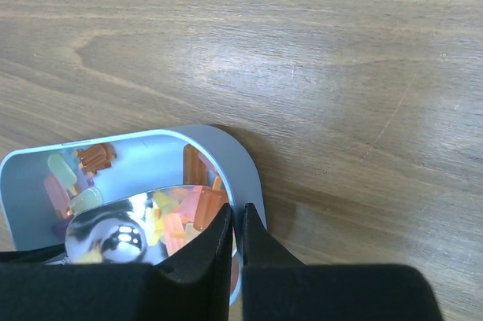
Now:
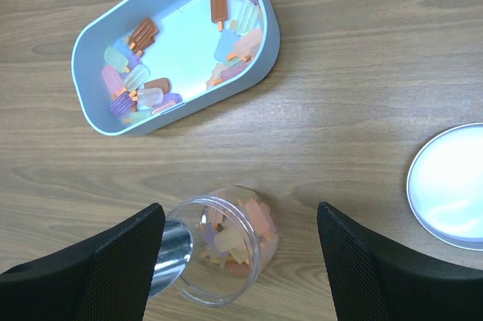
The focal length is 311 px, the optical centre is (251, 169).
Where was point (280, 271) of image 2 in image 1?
out of view
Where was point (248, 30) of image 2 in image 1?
hidden
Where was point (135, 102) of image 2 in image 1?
hidden
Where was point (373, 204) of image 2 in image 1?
out of view
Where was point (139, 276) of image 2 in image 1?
on the gripper
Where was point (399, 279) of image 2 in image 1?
on the gripper
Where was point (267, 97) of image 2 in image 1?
hidden
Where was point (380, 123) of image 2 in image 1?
out of view
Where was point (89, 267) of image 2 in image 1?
on the gripper
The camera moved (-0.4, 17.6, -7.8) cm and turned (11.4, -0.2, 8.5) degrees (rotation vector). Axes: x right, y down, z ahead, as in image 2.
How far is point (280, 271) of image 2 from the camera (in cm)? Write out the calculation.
In image 1: out of view, so can't triangulate
Depth by eye ~ 27.3 cm
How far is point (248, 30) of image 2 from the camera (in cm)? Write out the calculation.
In image 1: hidden, so can't triangulate
Depth by eye ~ 25.3 cm
